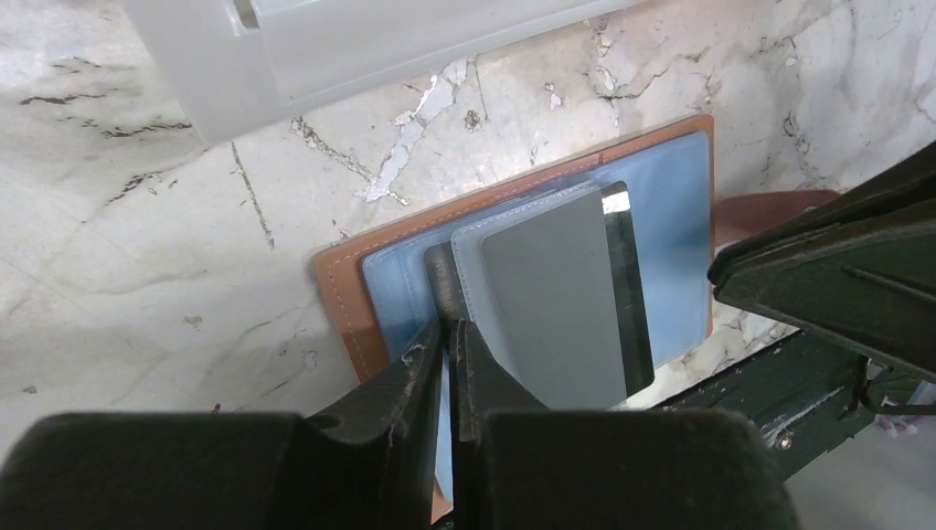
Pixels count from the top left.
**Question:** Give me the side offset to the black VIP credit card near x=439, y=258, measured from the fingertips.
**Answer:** Left 0.3 centimetres

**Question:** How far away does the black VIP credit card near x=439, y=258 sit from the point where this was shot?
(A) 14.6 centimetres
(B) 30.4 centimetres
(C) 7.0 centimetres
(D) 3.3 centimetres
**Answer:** (A)

